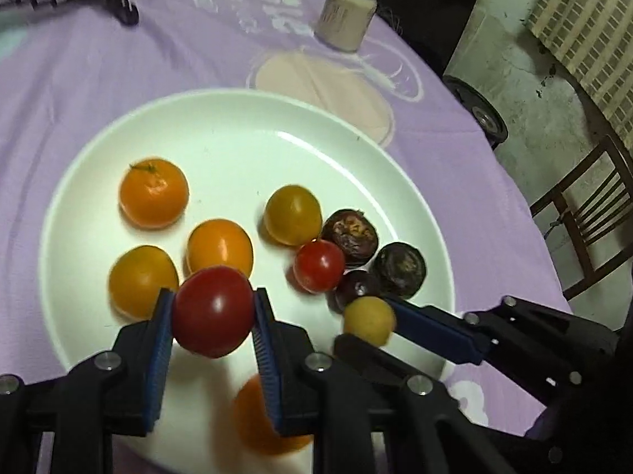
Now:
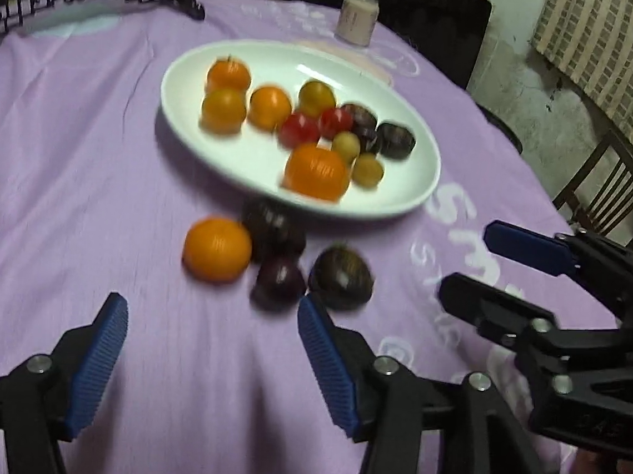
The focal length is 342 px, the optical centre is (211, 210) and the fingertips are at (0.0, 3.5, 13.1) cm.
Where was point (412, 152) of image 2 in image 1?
[420, 289]
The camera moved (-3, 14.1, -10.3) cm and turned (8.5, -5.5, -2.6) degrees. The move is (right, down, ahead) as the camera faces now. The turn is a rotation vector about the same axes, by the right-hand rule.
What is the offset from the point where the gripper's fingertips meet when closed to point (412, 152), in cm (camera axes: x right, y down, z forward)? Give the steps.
Same point in image 1: (420, 289)
Lens distortion: too large to triangulate
Depth ~ 28.2 cm
Right of the camera ~ 19.1 cm
Down from the camera ~ -5.5 cm
Offset = (right, down, depth) - fingertips = (19.1, -5.5, 28.2) - (0.0, 3.5, 13.1) = (19.1, -9.0, 15.1) cm
Is that point where the fingertips would close? no
